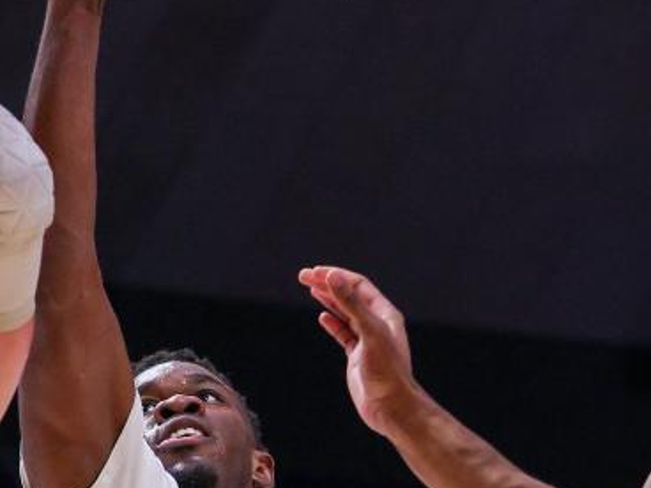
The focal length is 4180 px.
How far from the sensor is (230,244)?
2239cm

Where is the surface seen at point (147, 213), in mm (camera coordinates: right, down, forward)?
(-945, -165, 22214)

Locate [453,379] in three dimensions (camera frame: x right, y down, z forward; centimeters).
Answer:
(70, 74, 2290)

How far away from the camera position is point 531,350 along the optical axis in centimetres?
2315

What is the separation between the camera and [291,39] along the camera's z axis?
21.8 meters

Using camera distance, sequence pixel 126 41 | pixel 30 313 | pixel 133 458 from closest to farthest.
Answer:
pixel 30 313 → pixel 133 458 → pixel 126 41

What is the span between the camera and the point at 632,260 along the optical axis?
2310 centimetres

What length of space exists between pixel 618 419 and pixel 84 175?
16081 mm

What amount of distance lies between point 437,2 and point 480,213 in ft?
4.58

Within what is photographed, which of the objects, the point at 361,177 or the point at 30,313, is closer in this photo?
the point at 30,313

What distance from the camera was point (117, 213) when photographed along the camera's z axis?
2215 centimetres

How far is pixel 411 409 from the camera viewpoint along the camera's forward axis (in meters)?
7.05

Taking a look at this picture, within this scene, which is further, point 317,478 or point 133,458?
point 317,478

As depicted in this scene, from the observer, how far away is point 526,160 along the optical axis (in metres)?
22.5

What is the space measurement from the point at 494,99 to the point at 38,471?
1471 cm

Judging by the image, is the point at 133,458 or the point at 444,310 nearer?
the point at 133,458

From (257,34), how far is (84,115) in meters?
14.4

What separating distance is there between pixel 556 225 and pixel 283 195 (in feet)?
5.13

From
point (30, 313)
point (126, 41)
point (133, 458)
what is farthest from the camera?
point (126, 41)

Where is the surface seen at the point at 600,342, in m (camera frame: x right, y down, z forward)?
(1.53, 0.55, 23.24)

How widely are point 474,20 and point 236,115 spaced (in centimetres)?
136

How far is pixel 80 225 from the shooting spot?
7.36m

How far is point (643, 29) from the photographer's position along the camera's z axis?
22117mm
